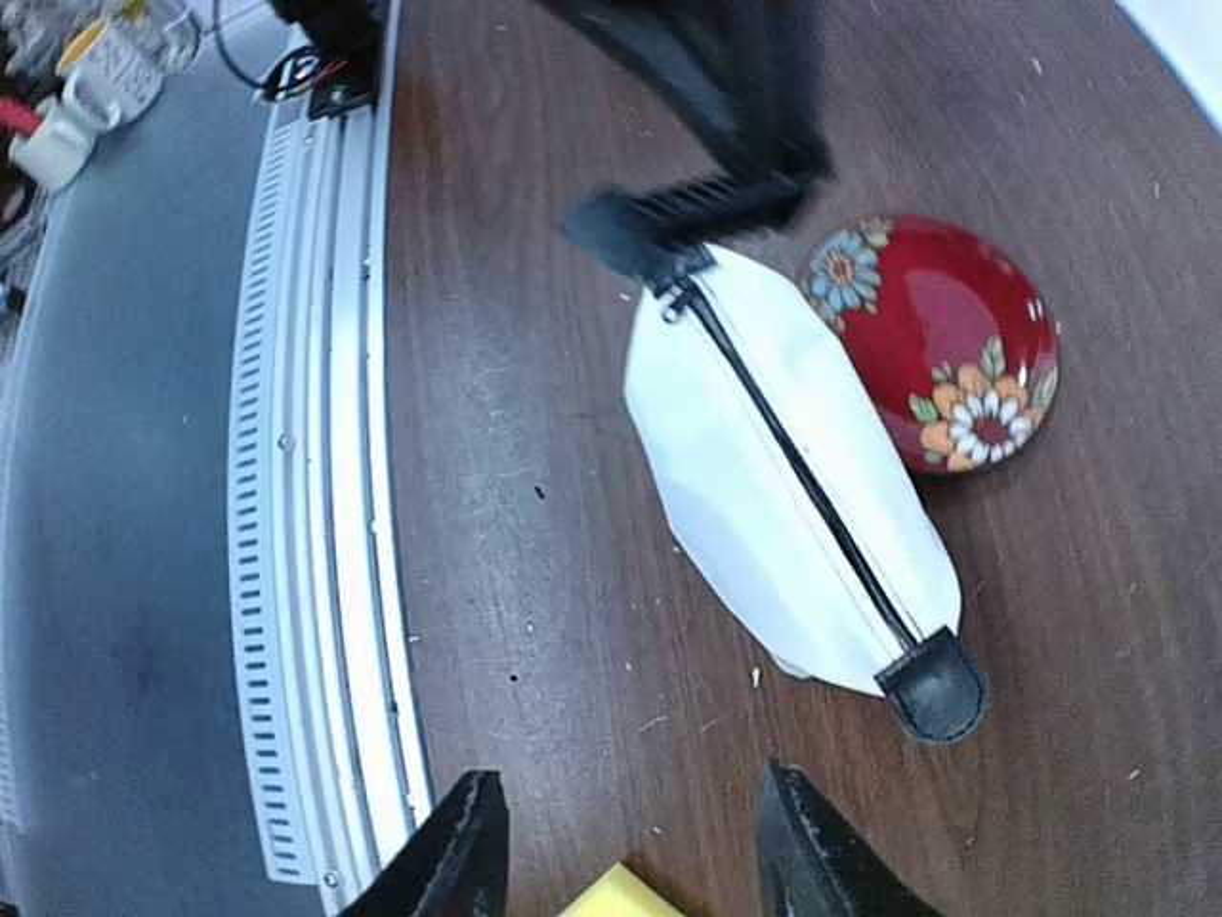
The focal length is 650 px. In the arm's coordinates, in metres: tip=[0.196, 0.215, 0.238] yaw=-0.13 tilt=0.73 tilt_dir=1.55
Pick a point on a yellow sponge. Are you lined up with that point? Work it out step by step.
Yellow sponge: pixel (631, 889)
Spot straight below the gripper: (675, 701)
Error right in the picture: about -0.023 m
Error up in the picture: about -0.095 m
Picture right, in the arm's axes = (cos(yaw), sin(yaw)) = (cos(-0.13), sin(-0.13)) = (0.992, -0.130)
Picture up, in the arm's axes = (-sin(yaw), cos(yaw)) = (0.130, 0.992)
Move = error right * picture right + error up * picture up = -0.023 * (0.992, -0.130) + (-0.095) * (0.130, 0.992) = (-0.035, -0.091) m
Goal = tip + move = (0.196, 0.215) + (-0.035, -0.091) = (0.161, 0.124) m
Length of the move = sqrt((-0.035)^2 + (-0.091)^2) = 0.097 m
Lined up (within 0.02 m)? 0.097 >= 0.02, so no
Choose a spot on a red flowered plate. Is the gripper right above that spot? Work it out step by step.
Red flowered plate: pixel (948, 335)
Spot straight below the gripper: (675, 701)
Error right in the picture: about 0.164 m
Error up in the picture: about 0.186 m
Picture right, in the arm's axes = (cos(yaw), sin(yaw)) = (cos(-0.13), sin(-0.13)) = (0.992, -0.130)
Picture up, in the arm's axes = (-sin(yaw), cos(yaw)) = (0.130, 0.992)
Move = error right * picture right + error up * picture up = 0.164 * (0.992, -0.130) + 0.186 * (0.130, 0.992) = (0.187, 0.163) m
Goal = tip + move = (0.196, 0.215) + (0.187, 0.163) = (0.383, 0.378) m
Length of the move = sqrt(0.187^2 + 0.163^2) = 0.248 m
Lined up (within 0.02 m)? 0.248 >= 0.02, so no
